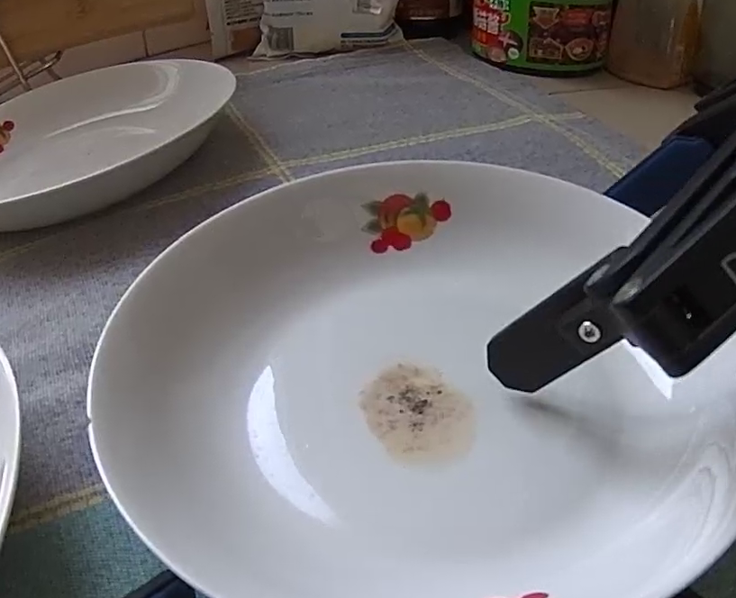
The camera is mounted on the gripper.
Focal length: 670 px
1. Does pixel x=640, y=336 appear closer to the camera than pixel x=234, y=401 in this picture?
yes
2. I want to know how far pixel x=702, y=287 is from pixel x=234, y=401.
about 12.6 cm
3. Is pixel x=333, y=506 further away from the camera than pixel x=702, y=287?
yes
